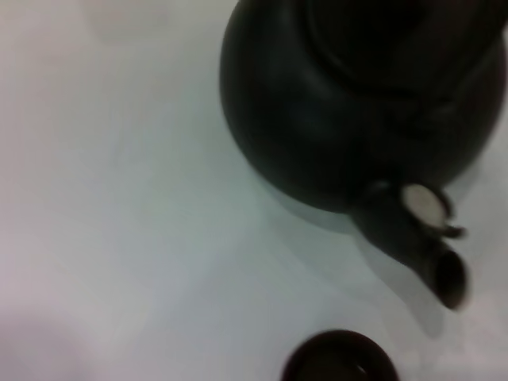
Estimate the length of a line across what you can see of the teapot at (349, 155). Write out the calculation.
Actual span ≈ 10.6 cm
Opposite edges: (244, 155), (478, 155)
Span in pixels = 478 - 244 = 234 px
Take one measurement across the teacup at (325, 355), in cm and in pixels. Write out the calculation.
Actual span ≈ 4.8 cm
Opposite edges: (291, 355), (387, 355)
Span in pixels = 387 - 291 = 96 px
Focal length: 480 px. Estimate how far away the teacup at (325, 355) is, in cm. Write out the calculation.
Depth = focal length × actual span / span in pixels = 480 × 4.8 / 96 = 24.0 cm
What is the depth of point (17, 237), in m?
0.239
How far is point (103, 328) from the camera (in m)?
0.230
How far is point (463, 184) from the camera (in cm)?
27.6
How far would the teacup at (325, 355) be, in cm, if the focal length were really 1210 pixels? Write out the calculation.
Depth = focal length × actual span / span in pixels = 1210 × 4.8 / 96 = 60.5 cm
